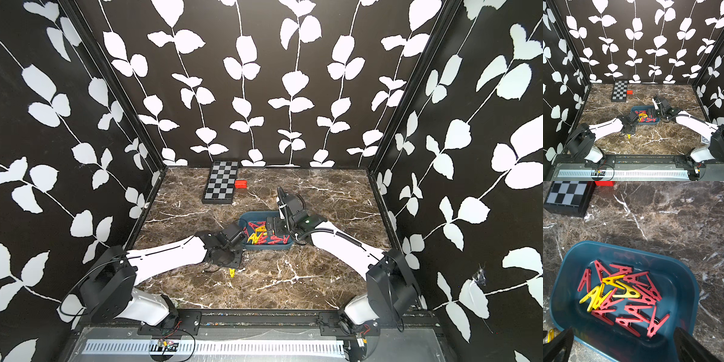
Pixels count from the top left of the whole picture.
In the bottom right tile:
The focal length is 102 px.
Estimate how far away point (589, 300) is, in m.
0.245
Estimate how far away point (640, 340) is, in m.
0.200
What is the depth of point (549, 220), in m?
0.339
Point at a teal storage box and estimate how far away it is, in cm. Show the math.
Pixel: (683, 277)
Edge pixels: (552, 290), (694, 320)
Apparent span = sqrt((694 - 552)**2 + (320 - 290)**2) = 145 px
Physical span ~ 24.6 cm
Depth = focal length * physical span / apparent span = 102 * 24.6 / 145 = 17.3 cm
